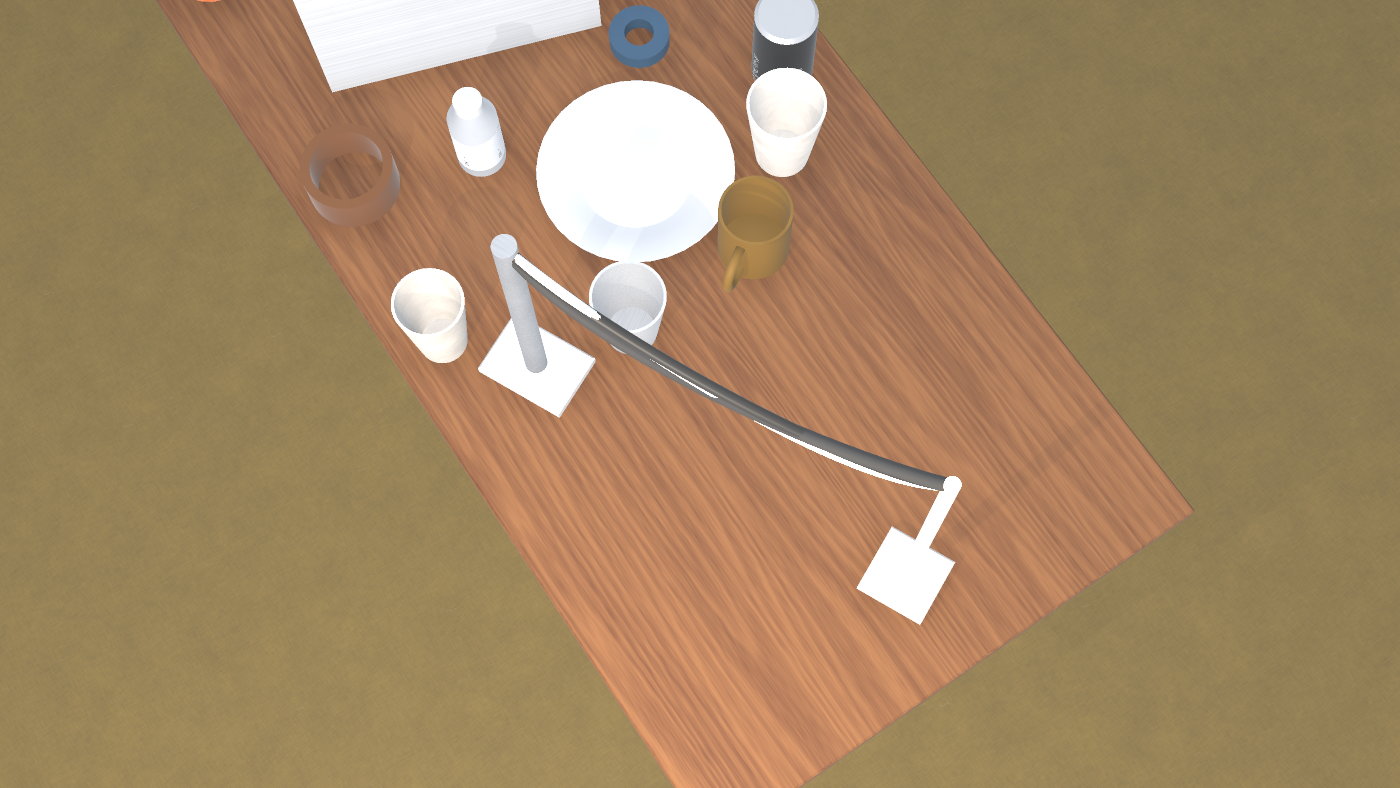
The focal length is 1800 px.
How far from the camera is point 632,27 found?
1.96 m

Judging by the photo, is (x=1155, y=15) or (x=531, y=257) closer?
(x=531, y=257)

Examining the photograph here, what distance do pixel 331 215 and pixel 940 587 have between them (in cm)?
73.2

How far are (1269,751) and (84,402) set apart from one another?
184.5 cm

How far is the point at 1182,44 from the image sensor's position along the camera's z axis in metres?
2.95

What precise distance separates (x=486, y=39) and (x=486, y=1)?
7.6 centimetres

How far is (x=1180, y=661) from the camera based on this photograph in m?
2.64

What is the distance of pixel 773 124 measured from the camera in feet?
6.27

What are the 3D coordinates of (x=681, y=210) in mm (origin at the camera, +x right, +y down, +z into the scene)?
(-19, -193, 1894)

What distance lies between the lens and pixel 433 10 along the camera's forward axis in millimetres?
1845

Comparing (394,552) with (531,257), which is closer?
(531,257)

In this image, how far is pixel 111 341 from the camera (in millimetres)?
2796

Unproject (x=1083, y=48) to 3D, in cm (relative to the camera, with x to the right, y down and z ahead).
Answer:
(62.7, -56.5, 294.6)

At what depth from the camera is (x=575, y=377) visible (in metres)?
1.83

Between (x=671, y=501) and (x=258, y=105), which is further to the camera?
(x=258, y=105)

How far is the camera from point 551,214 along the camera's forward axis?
6.167ft

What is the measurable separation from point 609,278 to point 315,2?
395mm

